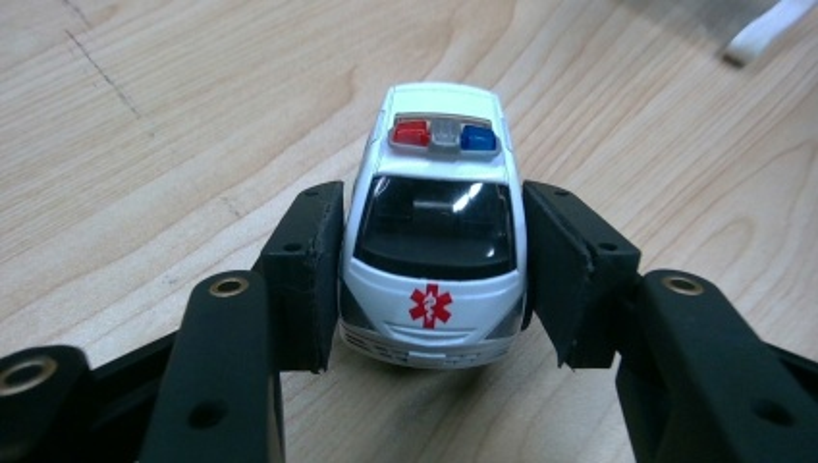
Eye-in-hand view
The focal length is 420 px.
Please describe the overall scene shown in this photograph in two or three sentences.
A black two-fingered gripper holds a small white toy ambulance between its jaws, above or on a light wood-grain surface. The toy has a red and blue light bar on its roof and a red medical symbol on its bonnet. A thin, white, strip-like item is partly visible in the upper right corner.
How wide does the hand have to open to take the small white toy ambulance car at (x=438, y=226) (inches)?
1.4 inches.
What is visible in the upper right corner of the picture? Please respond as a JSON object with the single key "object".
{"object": "thin white strip-like item with a dark end, partly in view"}
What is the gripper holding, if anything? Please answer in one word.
Ambulance
